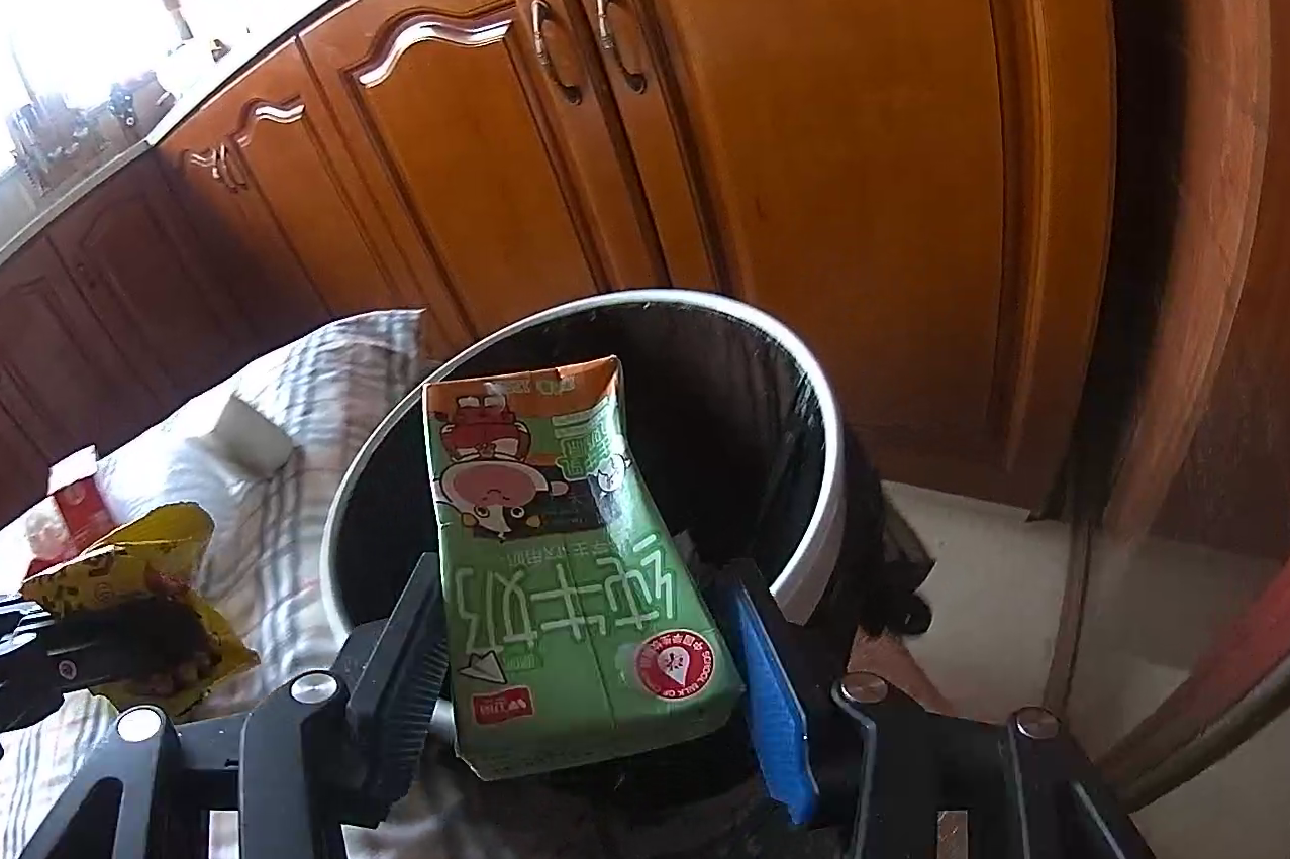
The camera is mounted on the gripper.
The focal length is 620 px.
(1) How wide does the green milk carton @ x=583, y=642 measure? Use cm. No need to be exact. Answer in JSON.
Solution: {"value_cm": 4}
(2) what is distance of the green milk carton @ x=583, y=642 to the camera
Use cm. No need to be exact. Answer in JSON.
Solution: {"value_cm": 10}
